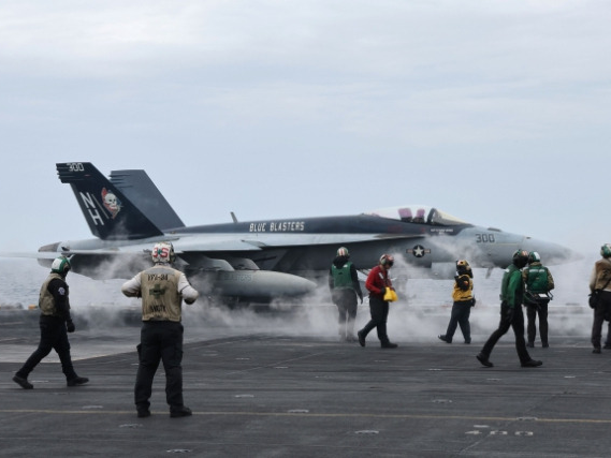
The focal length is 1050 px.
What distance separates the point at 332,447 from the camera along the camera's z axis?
29.6 ft

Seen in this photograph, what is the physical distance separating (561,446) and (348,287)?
1268 cm

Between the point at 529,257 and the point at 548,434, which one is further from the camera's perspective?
the point at 529,257

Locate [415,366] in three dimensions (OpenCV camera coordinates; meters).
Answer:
(1.72, 2.16, 16.54)

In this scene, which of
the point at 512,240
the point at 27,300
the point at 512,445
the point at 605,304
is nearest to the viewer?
the point at 512,445

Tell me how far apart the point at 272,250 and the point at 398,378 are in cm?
1847

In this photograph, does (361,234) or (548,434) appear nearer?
(548,434)

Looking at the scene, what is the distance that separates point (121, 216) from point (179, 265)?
3.69 meters

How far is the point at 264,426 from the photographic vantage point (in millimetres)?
10249

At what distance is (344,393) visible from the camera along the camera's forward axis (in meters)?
12.9

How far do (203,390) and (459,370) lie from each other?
426cm

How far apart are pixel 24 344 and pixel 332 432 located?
45.1 feet

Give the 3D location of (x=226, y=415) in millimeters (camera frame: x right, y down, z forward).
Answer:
(-831, 1955, 11028)

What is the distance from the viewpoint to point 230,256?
32.8 m

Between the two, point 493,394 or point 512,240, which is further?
point 512,240

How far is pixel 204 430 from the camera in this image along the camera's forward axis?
10.1 m

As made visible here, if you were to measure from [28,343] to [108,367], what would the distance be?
592 cm

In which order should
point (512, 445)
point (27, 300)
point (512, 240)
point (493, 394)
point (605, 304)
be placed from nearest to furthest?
point (512, 445)
point (493, 394)
point (605, 304)
point (512, 240)
point (27, 300)

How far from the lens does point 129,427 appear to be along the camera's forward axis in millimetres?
10361

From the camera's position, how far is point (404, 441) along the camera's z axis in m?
9.30

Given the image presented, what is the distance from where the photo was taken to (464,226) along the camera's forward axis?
101 ft

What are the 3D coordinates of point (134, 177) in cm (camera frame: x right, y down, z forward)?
(-684, -207, 4223)

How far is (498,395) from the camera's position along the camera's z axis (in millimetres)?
12430
